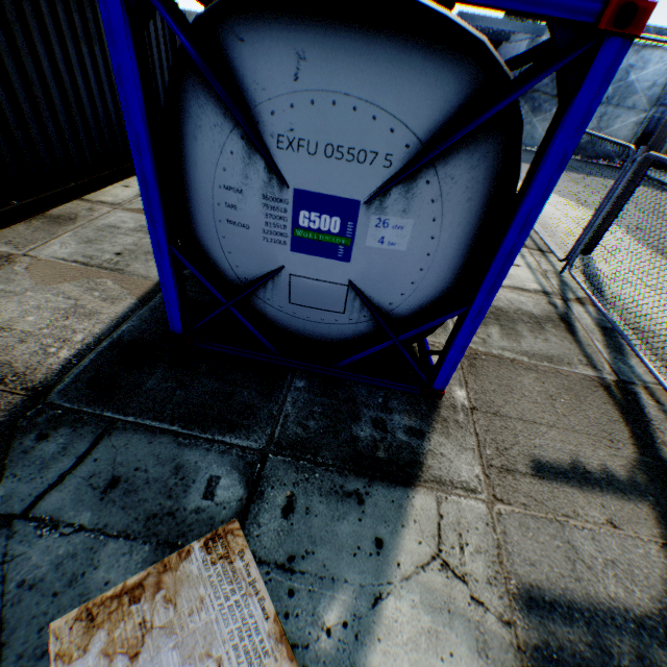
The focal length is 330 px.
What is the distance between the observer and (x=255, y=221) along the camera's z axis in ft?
8.66

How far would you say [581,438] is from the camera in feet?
11.1

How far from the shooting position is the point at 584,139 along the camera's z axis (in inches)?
817

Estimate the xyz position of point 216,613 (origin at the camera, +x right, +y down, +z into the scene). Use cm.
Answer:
(-69, 166, 197)

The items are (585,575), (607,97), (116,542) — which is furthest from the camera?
(607,97)

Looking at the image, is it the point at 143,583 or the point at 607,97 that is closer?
the point at 143,583

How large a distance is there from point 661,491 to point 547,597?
1.76 metres

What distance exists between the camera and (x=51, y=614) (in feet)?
6.14

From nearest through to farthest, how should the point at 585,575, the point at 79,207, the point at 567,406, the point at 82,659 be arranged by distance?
the point at 82,659 → the point at 585,575 → the point at 567,406 → the point at 79,207

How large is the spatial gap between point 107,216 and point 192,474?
16.8 feet

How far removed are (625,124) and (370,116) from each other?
89.4 feet

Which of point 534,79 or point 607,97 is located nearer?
point 534,79

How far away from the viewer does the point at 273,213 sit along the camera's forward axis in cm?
256

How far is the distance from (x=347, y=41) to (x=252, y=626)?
3.52 meters

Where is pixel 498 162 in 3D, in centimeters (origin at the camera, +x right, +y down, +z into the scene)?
(114, -118, 230)

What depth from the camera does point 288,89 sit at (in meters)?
2.15

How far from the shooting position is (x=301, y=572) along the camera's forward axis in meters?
2.19

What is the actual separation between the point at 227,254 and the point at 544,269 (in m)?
6.25

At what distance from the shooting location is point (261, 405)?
3.14 metres

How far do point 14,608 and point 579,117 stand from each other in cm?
426

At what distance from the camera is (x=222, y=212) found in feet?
8.86

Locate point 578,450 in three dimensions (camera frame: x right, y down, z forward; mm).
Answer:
(2406, 1149, 3270)

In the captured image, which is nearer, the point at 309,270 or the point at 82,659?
the point at 82,659
